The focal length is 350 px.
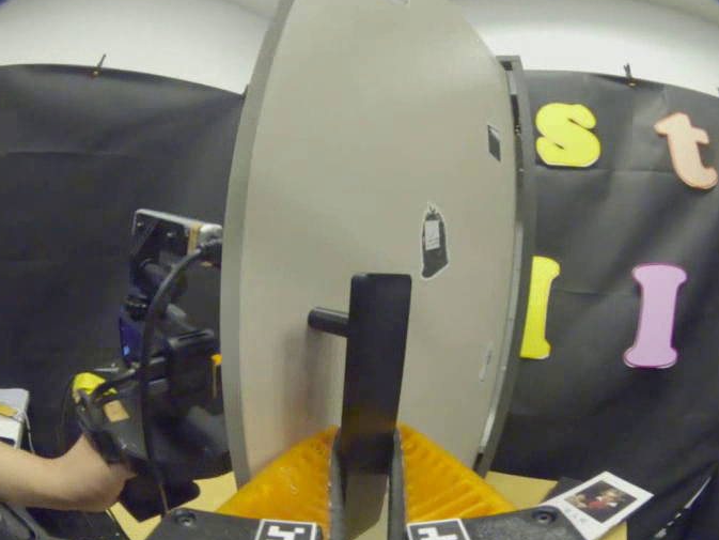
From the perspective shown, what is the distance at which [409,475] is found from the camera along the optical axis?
89mm

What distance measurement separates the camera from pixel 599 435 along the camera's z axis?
54.7 centimetres

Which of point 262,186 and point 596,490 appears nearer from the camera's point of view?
point 262,186

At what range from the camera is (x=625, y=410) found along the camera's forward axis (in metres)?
0.529

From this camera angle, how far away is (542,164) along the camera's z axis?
0.804m

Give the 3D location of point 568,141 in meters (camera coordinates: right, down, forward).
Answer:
(0.589, -0.428, 0.775)

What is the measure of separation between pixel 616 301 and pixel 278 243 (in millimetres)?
787

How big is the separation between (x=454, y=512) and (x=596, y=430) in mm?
786

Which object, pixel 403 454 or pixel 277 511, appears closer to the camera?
pixel 277 511

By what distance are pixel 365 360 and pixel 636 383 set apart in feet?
2.572

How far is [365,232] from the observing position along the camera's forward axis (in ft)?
0.495

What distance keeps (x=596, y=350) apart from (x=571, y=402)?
5.72 inches

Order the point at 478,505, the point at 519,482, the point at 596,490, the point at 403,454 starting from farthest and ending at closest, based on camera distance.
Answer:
the point at 519,482 → the point at 596,490 → the point at 403,454 → the point at 478,505

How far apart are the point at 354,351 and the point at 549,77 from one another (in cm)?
120.8

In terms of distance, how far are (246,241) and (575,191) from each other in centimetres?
89.7

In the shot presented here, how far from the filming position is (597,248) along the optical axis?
0.671m

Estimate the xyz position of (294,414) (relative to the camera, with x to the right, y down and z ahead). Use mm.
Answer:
(-26, 63, 120)

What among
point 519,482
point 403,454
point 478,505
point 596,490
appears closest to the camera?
point 478,505

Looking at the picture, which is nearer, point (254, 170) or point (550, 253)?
point (254, 170)

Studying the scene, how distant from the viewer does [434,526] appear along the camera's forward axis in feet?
0.180

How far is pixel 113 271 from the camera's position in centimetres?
55.6

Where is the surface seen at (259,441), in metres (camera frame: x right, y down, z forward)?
(-0.037, 0.071, 0.107)

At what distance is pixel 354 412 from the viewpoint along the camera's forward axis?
0.350 ft
